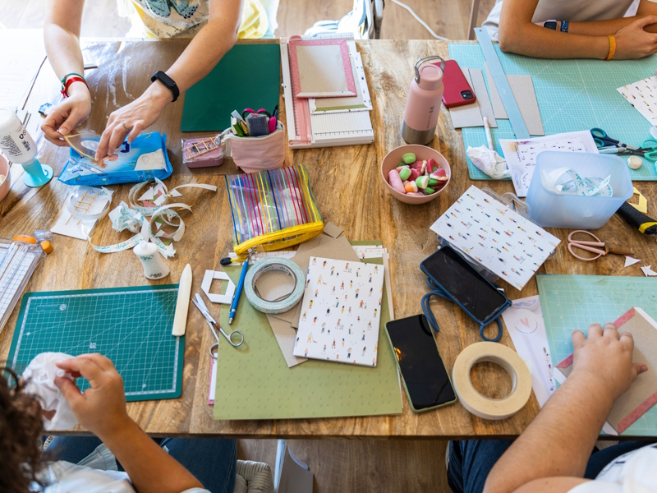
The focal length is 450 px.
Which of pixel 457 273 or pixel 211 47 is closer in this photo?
pixel 457 273

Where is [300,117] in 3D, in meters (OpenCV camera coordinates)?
(-0.08, -0.39, 1.34)

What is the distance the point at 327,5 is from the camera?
3126 millimetres

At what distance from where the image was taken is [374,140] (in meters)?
1.31

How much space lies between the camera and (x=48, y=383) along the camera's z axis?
0.84 metres

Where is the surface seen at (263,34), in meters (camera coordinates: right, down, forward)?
(-0.27, -0.87, 1.84)

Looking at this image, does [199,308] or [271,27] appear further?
[271,27]

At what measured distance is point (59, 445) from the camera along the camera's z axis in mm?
1155

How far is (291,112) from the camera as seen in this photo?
4.43ft

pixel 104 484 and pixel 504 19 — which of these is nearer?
pixel 104 484

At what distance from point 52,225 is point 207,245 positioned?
42cm

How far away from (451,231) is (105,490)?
90cm

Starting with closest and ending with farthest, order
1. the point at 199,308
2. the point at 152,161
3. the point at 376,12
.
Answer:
the point at 199,308, the point at 152,161, the point at 376,12

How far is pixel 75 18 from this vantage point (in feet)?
4.81

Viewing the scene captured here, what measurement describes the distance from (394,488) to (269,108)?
1.37 meters

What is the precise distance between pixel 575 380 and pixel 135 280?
1.01m

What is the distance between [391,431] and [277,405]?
0.78ft

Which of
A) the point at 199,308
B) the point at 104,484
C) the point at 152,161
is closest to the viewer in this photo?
the point at 104,484

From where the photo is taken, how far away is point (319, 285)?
1.06 metres

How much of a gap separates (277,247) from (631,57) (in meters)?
1.33

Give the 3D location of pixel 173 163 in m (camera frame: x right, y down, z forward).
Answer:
(-0.44, -0.23, 1.28)

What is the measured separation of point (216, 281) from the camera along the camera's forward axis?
1084 mm

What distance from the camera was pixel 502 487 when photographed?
82 cm
